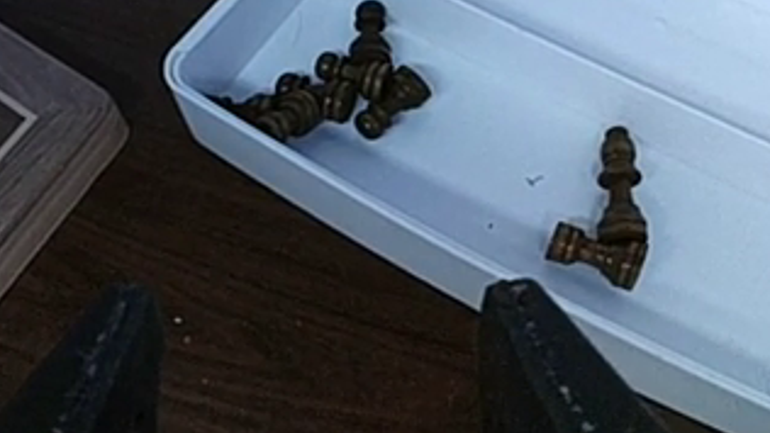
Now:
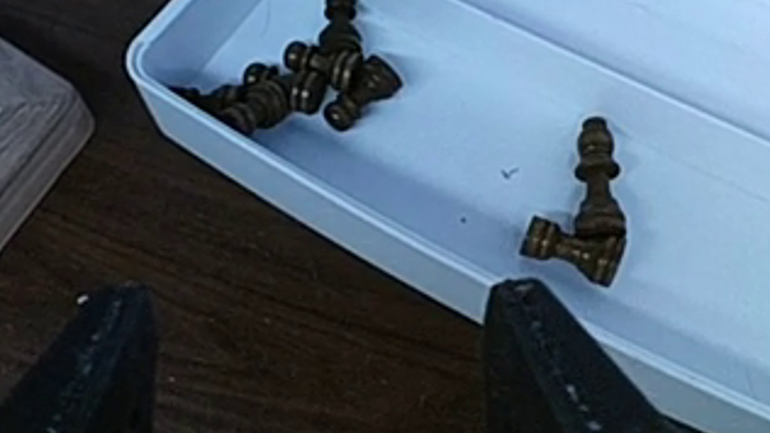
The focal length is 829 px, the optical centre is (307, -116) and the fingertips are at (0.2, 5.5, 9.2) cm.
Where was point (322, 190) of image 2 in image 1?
[358, 196]
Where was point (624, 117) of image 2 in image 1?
[645, 127]
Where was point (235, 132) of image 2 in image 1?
[272, 139]
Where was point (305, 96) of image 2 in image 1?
[338, 105]
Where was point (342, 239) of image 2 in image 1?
[372, 244]
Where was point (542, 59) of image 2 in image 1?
[566, 70]
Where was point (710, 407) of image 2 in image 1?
[731, 405]
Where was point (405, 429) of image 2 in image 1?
[434, 428]
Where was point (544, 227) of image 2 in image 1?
[569, 232]
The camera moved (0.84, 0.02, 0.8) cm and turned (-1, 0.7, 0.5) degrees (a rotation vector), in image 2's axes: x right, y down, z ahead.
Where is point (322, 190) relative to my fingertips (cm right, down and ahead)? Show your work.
Match in image 1: (358, 196)
Lens distortion: too large to triangulate
Depth ~ 22.3 cm
Right of the camera ~ 0.4 cm
Down from the camera ~ 8.7 cm
Offset = (right, down, depth) - fingertips = (0.4, 8.7, 22.3) - (0.2, 5.5, 9.2) = (0.2, 3.2, 13.1) cm
Between the fingers? no
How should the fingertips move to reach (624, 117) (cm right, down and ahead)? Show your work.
Match in image 1: (645, 127)
Lens distortion: too large to triangulate
Depth ~ 25.4 cm
Right of the camera ~ 10.5 cm
Down from the camera ~ 7.8 cm
Offset = (right, down, depth) - fingertips = (10.5, 7.8, 25.4) - (0.2, 5.5, 9.2) = (10.3, 2.3, 16.2) cm
Between the fingers? no
